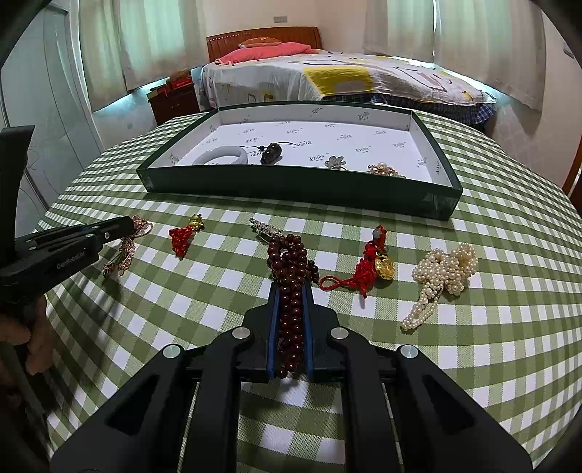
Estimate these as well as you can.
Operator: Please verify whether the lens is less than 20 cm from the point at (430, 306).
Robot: yes
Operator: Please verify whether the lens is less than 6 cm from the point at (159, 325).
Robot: no
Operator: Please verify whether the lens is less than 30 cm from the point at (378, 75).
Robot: no
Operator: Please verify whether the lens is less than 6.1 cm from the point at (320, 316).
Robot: no
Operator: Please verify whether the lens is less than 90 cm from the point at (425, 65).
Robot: no
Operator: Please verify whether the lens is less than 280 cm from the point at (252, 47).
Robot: yes
